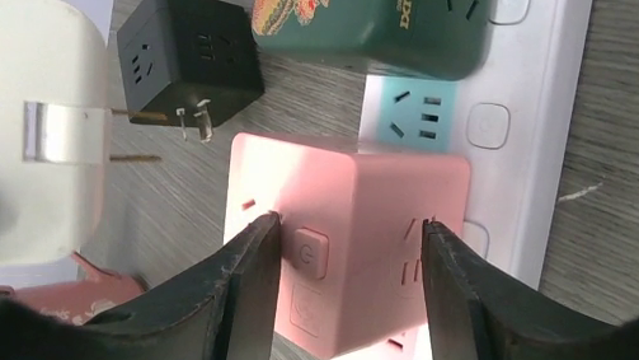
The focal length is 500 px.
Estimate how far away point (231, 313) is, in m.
0.088
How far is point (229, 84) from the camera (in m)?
0.280
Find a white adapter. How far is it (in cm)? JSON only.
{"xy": [32, 115], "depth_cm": 11.5}
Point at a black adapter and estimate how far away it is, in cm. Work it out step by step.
Pixel: (187, 46)
Endpoints: (118, 47), (261, 80)
Apparent size = √((261 − 118)² + (80 − 47)²) = 147 px
Physical size ≈ 8.5 cm
Distance from the camera = focal length × physical size ÷ apparent size = 500 × 8.5 ÷ 147 = 28.9 cm
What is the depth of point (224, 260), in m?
0.107
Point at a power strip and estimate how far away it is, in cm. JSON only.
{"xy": [503, 118], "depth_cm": 16.6}
